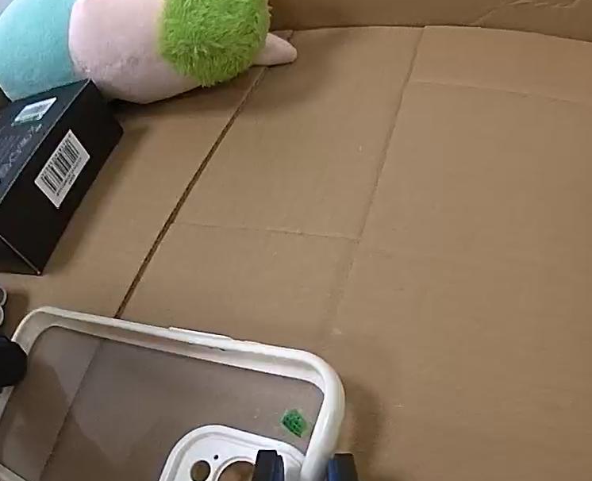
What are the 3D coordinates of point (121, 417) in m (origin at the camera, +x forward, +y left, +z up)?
(0.160, 0.064, -0.062)

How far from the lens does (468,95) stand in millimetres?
218

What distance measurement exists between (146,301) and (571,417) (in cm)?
16.1

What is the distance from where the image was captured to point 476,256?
0.539 feet

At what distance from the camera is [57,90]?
9.55 inches

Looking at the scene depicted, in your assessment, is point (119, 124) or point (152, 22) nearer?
point (152, 22)

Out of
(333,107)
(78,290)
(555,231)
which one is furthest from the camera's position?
(333,107)

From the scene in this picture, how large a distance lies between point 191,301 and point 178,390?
0.037m

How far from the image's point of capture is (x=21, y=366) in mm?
177

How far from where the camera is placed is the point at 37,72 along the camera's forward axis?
245mm

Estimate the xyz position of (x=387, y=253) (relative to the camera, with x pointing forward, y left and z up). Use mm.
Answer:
(174, -33, -4)

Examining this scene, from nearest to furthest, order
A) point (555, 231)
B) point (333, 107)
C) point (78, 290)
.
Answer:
point (555, 231)
point (78, 290)
point (333, 107)

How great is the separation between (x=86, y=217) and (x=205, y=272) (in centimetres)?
8.7

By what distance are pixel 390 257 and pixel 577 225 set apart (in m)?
0.073

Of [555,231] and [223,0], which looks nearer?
[555,231]

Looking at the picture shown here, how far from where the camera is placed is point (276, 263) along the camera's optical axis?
0.604 feet

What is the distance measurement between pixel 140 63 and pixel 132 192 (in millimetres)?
68

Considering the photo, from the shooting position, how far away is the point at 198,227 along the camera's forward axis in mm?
207

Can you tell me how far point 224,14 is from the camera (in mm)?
213

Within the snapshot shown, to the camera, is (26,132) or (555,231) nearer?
(555,231)

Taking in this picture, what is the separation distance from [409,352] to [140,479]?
0.326 feet

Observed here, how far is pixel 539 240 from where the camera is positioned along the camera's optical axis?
0.530ft

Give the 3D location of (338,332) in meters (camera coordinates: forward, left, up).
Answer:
(0.160, -0.014, -0.031)
